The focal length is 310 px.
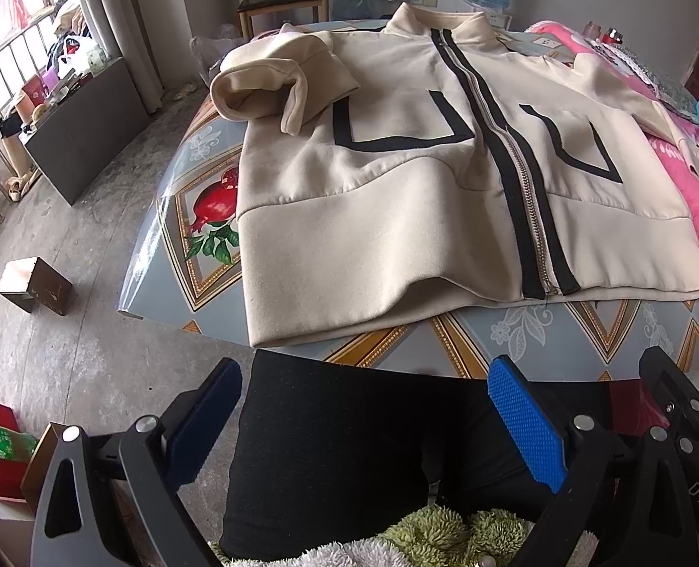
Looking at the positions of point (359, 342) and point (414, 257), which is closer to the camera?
point (414, 257)

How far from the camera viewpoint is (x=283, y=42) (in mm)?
229

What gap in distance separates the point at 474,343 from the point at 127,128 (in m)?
1.55

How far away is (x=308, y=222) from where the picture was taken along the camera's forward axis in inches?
7.72

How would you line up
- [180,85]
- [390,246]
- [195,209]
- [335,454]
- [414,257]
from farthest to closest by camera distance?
[180,85]
[195,209]
[335,454]
[390,246]
[414,257]

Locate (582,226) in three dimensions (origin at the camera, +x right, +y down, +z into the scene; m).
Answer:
(0.190, -0.046, 0.197)

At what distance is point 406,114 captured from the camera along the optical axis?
0.834 ft

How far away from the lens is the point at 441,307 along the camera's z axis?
0.565 ft

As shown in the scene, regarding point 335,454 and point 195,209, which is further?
point 195,209

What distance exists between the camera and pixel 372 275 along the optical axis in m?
0.18

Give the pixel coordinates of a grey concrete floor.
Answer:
(88, 237)

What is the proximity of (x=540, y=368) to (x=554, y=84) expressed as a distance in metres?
0.44

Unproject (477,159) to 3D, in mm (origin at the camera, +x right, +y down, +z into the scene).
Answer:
(102, -99, 217)

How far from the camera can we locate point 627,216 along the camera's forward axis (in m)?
0.21

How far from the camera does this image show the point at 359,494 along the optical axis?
0.18 m

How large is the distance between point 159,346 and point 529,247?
785mm

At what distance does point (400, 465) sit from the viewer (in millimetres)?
206

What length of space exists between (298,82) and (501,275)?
22.0 cm
